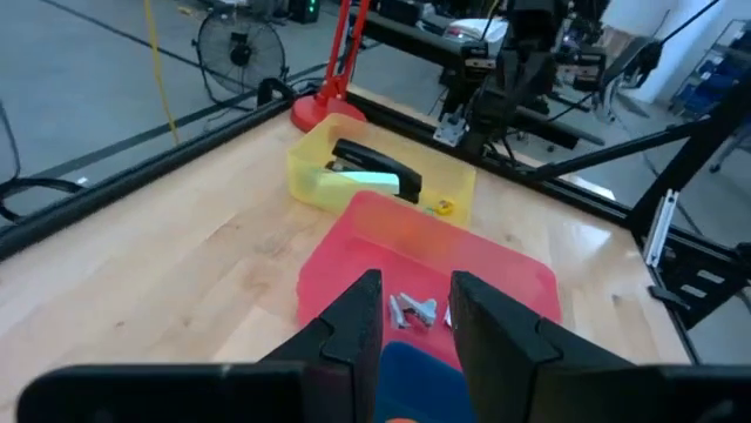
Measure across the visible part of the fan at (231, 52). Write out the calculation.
Actual span ≈ 56.8 cm
Endpoints: (199, 61), (280, 39)
Span in pixels = √((280 − 199)² + (61 − 39)²) = 84 px
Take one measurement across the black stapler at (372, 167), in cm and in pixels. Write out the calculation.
Actual span ≈ 14.3 cm
Endpoints: (332, 151), (420, 187)
Span in pixels = √((420 − 332)² + (187 − 151)²) = 95 px
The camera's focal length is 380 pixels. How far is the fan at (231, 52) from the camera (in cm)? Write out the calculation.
Distance from the camera = focal length × actual span ÷ span in pixels = 380 × 56.8 ÷ 84 = 257.0 cm
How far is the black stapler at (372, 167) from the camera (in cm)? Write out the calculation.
Distance from the camera = focal length × actual span ÷ span in pixels = 380 × 14.3 ÷ 95 = 57.2 cm
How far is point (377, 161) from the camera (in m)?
0.57
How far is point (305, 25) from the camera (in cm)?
478.8
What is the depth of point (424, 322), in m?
0.40
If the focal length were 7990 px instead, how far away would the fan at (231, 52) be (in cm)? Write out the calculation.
Distance from the camera = focal length × actual span ÷ span in pixels = 7990 × 56.8 ÷ 84 = 5402.8 cm
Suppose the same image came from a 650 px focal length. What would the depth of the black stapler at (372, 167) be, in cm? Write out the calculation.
Distance from the camera = focal length × actual span ÷ span in pixels = 650 × 14.3 ÷ 95 = 97.8 cm
